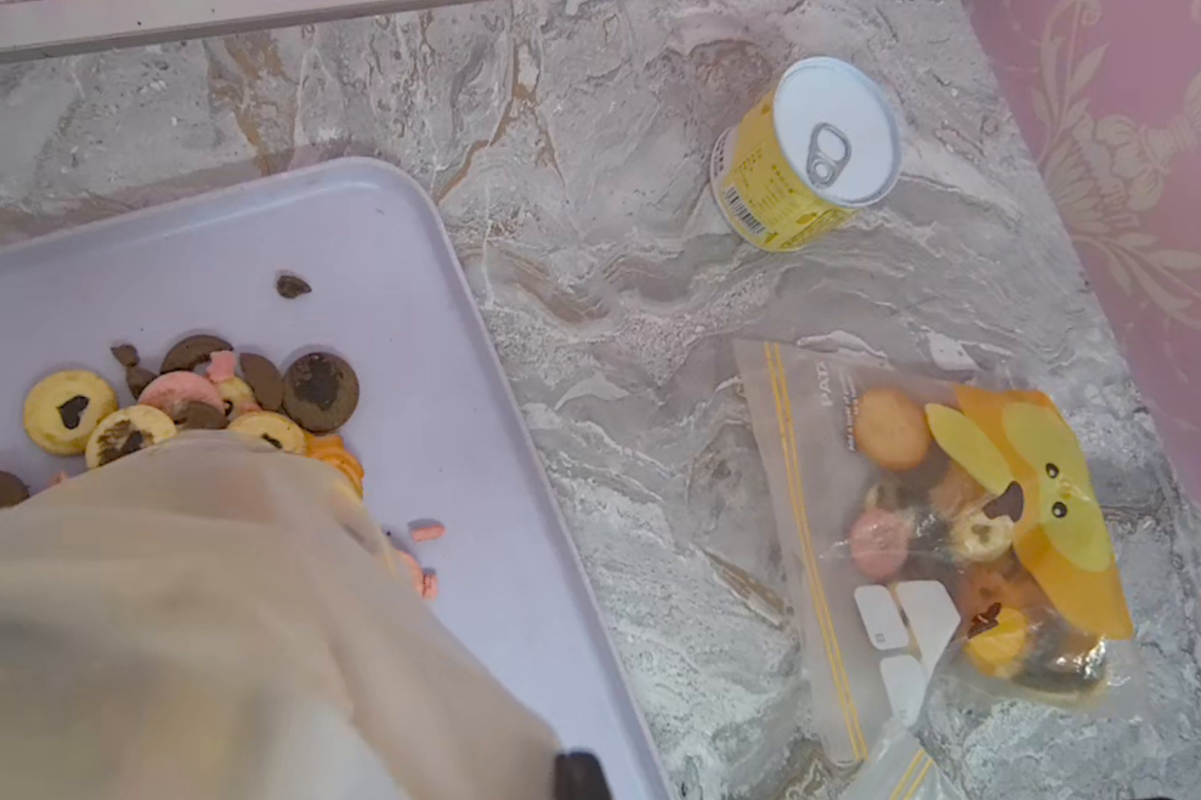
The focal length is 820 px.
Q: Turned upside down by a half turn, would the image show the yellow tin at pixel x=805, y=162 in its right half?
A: no
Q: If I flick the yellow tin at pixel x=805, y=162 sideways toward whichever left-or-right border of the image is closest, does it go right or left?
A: right
